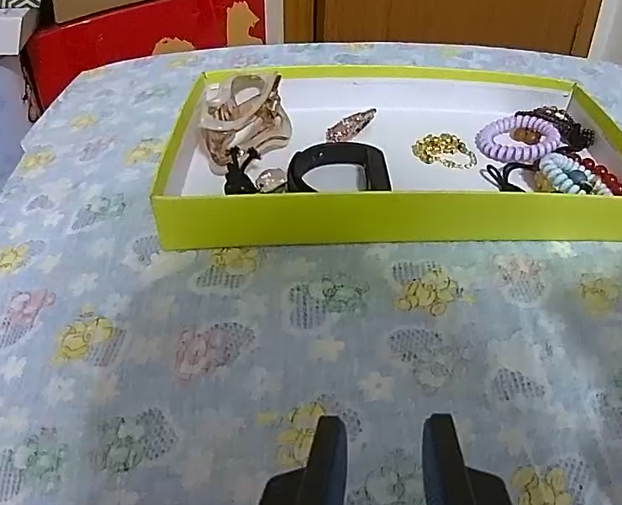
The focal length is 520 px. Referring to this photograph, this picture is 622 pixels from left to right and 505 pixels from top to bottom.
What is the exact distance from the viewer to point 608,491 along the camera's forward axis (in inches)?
6.06

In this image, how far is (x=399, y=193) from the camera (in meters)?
0.23

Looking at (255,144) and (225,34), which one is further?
(225,34)

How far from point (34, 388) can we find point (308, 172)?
188 mm

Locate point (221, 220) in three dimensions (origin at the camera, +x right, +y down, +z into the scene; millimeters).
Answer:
(-43, -15, 245)

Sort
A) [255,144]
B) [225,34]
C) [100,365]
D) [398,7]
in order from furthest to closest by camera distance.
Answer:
[398,7], [225,34], [255,144], [100,365]

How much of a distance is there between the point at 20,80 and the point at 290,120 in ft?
1.84

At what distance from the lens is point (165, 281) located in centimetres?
24.3

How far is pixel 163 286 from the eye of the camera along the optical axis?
24.0 centimetres

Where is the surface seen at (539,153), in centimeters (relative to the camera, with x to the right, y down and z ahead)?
(13.8, -6.4, 29.3)

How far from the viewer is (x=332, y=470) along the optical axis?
9.4 cm

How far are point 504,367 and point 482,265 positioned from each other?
0.203 feet

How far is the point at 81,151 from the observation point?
0.34 metres

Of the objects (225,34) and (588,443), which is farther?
(225,34)

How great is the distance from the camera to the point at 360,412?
0.618 feet

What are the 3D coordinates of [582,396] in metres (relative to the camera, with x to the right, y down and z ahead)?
(0.111, 0.058, 0.186)

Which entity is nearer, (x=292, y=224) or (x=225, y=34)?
(x=292, y=224)

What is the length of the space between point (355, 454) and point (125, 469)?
87 millimetres

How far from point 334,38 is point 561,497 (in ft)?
3.37

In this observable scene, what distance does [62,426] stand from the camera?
18.5 cm

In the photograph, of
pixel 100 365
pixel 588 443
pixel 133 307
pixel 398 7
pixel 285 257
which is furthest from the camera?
pixel 398 7

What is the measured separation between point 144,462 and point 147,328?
2.55 inches

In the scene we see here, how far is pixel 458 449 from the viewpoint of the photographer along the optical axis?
0.10 meters
